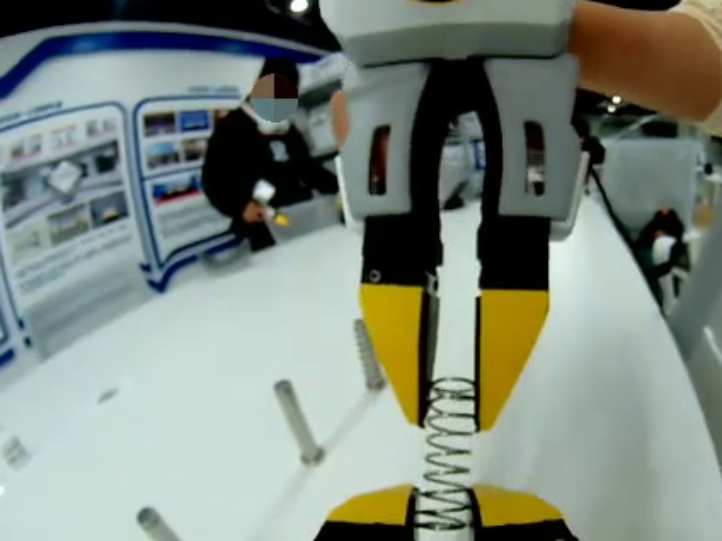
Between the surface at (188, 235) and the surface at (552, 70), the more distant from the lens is the surface at (188, 235).
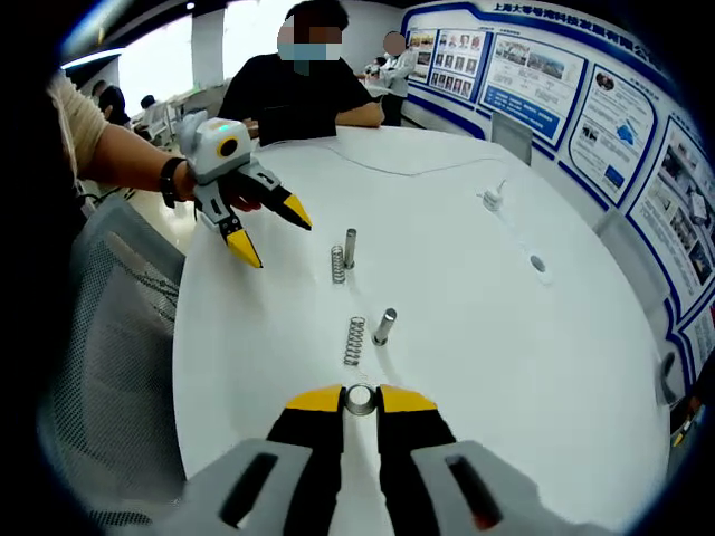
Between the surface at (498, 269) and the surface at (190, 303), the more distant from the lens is the surface at (498, 269).
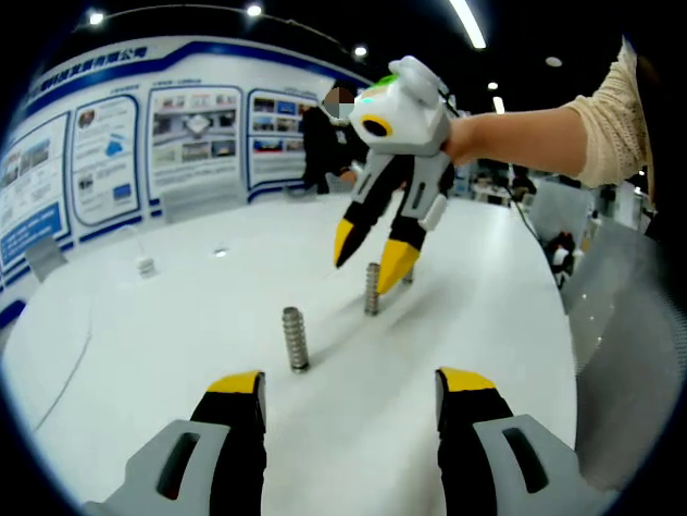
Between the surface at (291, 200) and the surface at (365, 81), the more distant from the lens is the surface at (365, 81).
